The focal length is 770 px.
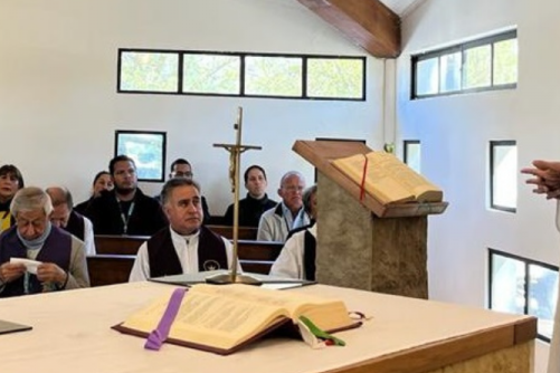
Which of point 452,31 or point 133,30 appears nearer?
point 452,31

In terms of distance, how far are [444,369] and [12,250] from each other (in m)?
2.36

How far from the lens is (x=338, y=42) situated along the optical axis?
8.01 meters

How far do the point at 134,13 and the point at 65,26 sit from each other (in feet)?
2.32

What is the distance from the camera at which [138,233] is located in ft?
21.8

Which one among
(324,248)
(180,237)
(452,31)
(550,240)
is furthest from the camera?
(452,31)

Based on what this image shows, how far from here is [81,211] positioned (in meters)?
7.05

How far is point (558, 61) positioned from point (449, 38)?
1844mm

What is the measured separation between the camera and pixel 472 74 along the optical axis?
5.86m

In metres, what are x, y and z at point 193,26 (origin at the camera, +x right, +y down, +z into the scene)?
(-0.88, -1.64, 7.94)

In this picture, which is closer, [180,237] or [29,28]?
[180,237]

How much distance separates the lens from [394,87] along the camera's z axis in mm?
7880

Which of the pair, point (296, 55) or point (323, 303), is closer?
point (323, 303)

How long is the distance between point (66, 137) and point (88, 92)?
0.52m

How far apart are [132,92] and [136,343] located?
664 cm

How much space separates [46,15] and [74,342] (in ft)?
22.5

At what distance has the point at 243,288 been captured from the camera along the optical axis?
1.73 meters

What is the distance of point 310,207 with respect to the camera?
14.3 feet

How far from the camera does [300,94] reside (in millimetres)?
8035

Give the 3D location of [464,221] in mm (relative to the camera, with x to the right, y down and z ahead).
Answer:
(1384, 266, 5864)

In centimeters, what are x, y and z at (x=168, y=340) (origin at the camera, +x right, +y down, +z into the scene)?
(-22, 30, 150)

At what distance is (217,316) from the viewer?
155 centimetres

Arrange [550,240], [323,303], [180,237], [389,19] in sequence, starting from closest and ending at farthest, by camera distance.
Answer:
[323,303]
[180,237]
[550,240]
[389,19]
